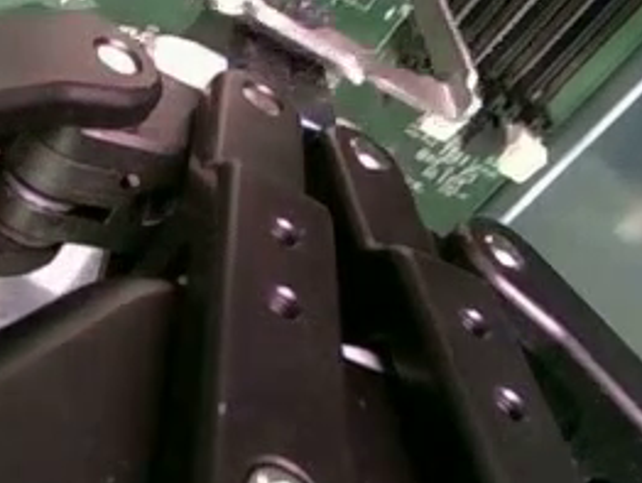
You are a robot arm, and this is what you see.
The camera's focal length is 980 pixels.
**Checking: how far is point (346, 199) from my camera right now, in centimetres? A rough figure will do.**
12 centimetres

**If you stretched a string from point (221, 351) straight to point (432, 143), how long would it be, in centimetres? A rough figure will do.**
16 centimetres

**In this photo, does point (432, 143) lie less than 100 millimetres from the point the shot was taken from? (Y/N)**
N

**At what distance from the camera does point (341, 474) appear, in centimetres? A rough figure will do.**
7 centimetres

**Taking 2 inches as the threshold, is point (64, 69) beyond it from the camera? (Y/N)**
Y

